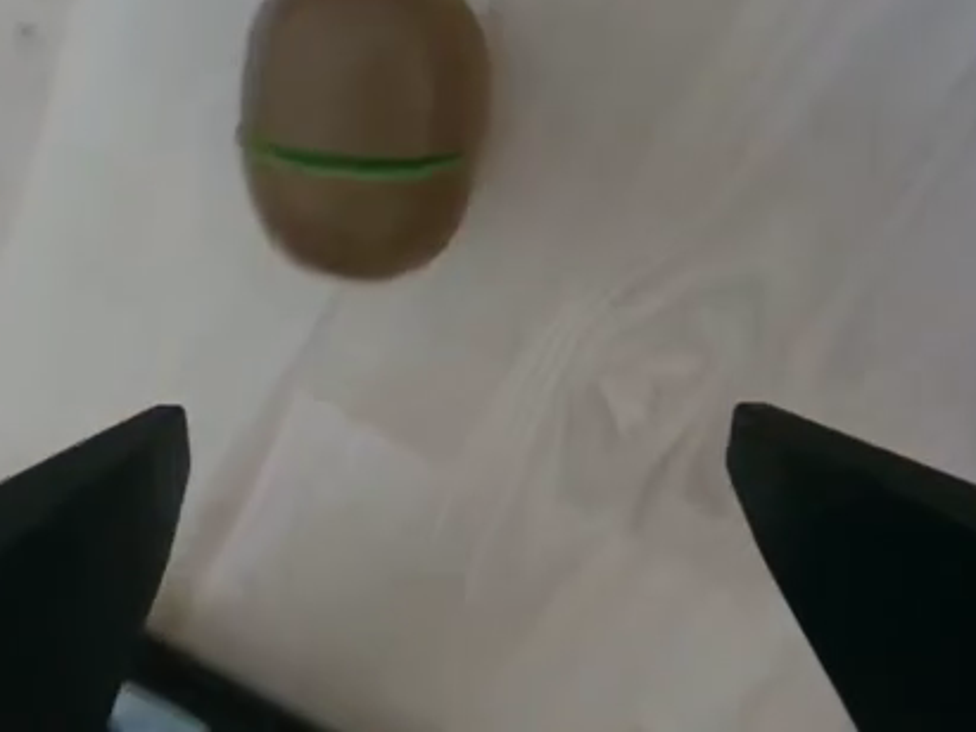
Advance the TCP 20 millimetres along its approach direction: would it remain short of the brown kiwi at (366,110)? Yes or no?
yes

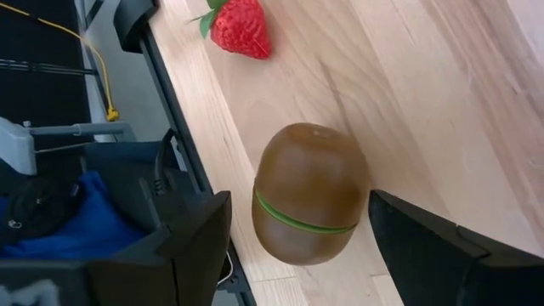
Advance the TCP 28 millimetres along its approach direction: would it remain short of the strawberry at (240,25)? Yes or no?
yes

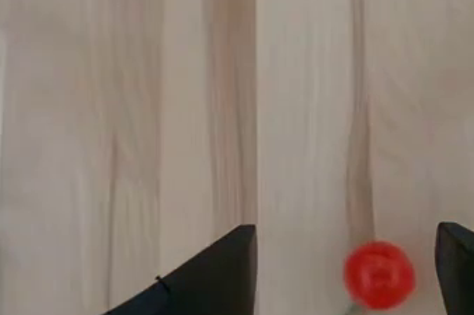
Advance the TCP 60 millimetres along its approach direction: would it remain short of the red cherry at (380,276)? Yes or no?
no

